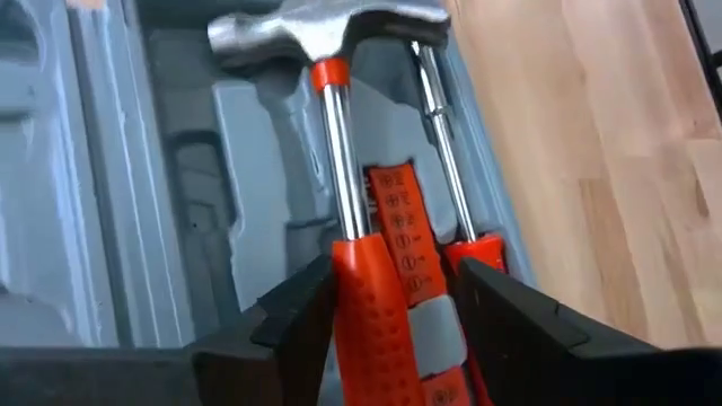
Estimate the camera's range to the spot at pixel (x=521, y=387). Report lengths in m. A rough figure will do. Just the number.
0.07
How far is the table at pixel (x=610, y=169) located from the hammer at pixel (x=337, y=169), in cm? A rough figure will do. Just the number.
18
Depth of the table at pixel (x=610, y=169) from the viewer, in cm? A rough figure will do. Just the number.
21
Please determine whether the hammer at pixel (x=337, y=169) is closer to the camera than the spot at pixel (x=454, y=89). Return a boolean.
true
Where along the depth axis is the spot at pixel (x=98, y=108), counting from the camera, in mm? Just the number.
99
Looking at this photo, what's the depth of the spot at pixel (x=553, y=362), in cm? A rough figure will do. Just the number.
6
